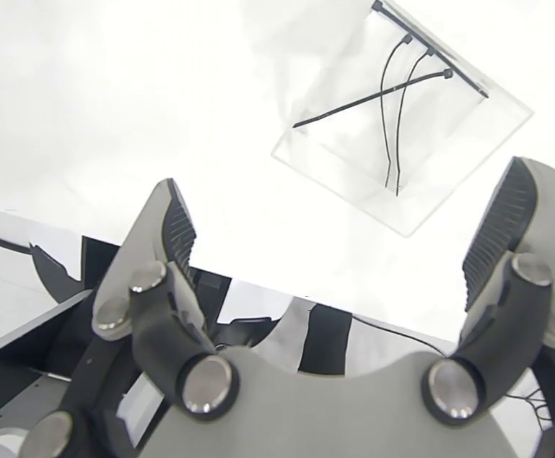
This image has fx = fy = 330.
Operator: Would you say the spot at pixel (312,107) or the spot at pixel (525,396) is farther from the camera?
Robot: The spot at pixel (525,396).
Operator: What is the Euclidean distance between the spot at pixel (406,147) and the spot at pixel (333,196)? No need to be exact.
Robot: 6 centimeters.
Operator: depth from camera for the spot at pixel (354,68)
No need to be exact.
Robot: 17 centimeters.
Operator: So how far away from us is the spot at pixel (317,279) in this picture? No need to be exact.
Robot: 28 centimeters.
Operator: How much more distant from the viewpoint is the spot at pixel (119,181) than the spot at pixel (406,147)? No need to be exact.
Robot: 6 centimeters.
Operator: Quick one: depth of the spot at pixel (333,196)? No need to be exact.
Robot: 22 centimeters.
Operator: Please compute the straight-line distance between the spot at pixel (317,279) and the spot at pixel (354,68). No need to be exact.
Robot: 17 centimeters.
